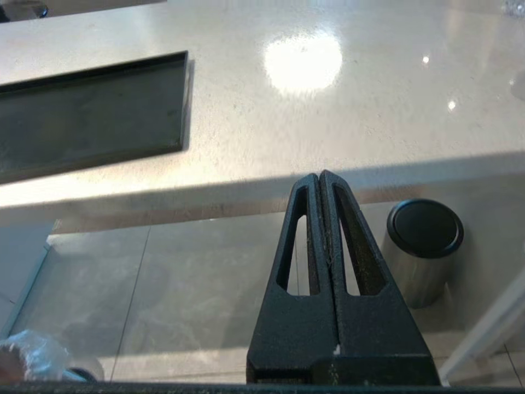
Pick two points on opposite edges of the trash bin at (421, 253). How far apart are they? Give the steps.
Real size ≈ 18.5 cm
Endpoints: (384, 239), (452, 265)
Size in pixels = √((452 − 384)² + (265 − 239)²) = 73 px
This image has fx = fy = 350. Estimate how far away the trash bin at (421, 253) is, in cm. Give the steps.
Distance from the camera = focal length × real size ÷ size in pixels = 350 × 18.5 ÷ 73 = 88.7 cm
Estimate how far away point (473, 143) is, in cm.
39.1
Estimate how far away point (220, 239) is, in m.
1.305
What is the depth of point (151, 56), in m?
0.608
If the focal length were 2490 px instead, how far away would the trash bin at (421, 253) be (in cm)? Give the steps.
Distance from the camera = focal length × real size ÷ size in pixels = 2490 × 18.5 ÷ 73 = 631.0 cm
